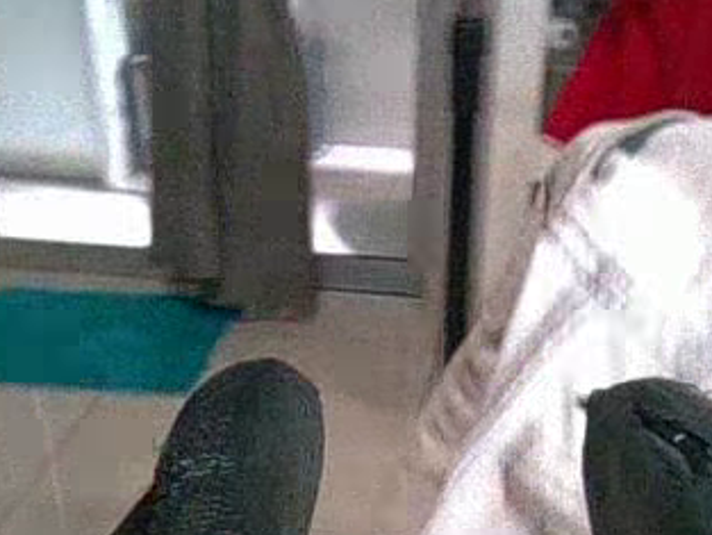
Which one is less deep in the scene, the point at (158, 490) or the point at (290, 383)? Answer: The point at (158, 490).
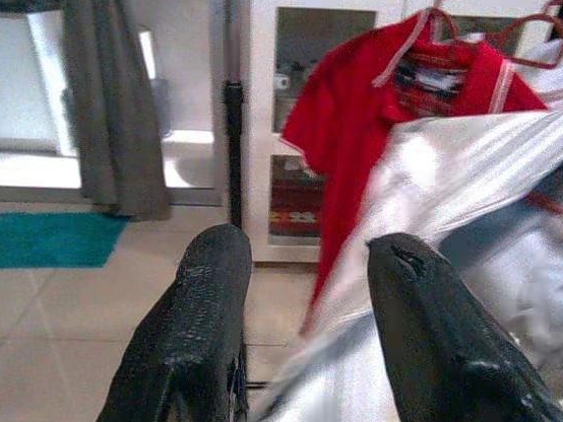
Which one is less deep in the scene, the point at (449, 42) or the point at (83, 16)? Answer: The point at (449, 42).
